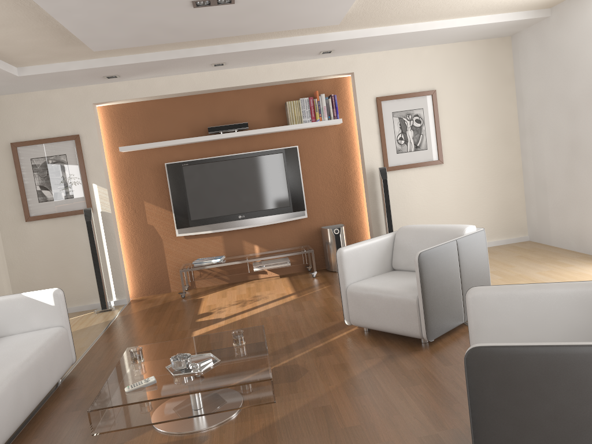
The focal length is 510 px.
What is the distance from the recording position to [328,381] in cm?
312

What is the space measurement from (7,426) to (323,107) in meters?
4.54

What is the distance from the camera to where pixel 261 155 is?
20.2ft

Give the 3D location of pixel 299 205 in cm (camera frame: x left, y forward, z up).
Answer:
(-5, 625, 20)

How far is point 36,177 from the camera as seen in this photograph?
573 cm

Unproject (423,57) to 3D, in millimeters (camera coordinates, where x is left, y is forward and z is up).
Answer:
(-1514, 6088, 1953)

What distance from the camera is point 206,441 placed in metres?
2.62

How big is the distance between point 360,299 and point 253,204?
8.92ft

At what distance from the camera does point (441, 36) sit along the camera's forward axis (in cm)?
567

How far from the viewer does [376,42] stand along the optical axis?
217 inches

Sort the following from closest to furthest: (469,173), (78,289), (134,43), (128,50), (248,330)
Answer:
(248,330) → (134,43) → (128,50) → (78,289) → (469,173)

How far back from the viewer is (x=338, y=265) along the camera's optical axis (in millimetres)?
3889

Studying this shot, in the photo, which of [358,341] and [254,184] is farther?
[254,184]

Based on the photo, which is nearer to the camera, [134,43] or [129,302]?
[134,43]

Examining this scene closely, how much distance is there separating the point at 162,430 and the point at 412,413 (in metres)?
1.33

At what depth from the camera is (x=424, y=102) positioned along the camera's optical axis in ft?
20.1

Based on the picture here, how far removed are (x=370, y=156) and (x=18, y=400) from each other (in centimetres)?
443

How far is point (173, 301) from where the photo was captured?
577 centimetres

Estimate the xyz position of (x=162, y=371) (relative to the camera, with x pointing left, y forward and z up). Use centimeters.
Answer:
(74, 284, -83)

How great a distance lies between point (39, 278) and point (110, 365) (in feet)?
8.09

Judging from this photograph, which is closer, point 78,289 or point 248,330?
point 248,330

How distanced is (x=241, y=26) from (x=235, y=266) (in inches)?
120

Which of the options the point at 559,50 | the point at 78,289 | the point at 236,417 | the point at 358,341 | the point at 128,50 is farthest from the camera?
the point at 78,289
